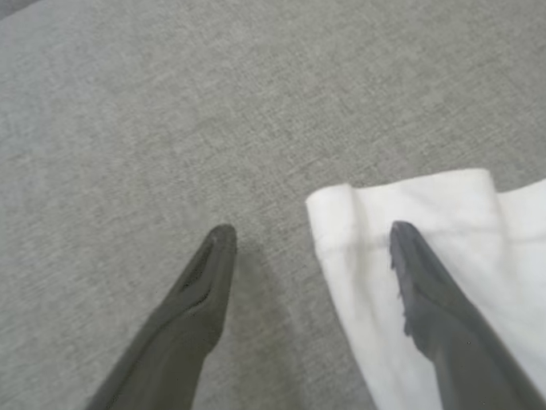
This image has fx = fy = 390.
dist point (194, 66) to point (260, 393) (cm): 10
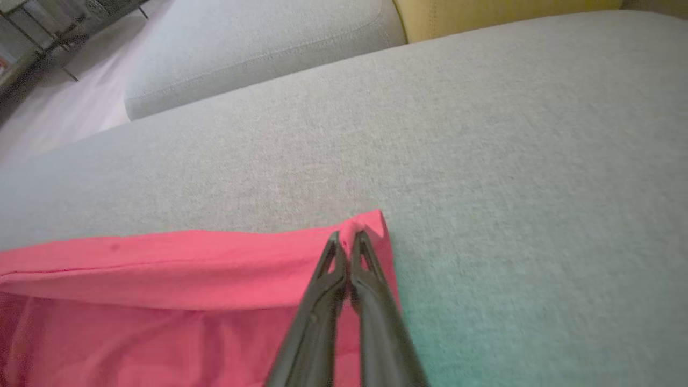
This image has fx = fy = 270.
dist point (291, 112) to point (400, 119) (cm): 11
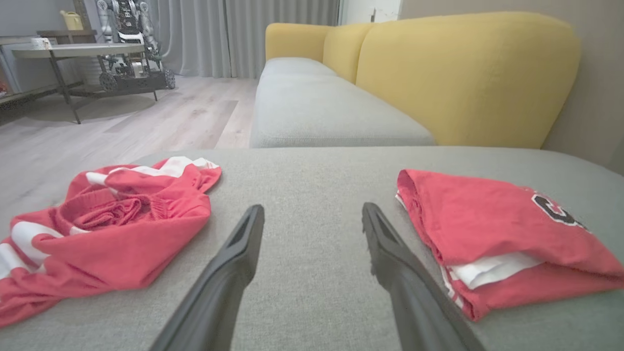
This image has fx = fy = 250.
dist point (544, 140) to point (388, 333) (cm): 88
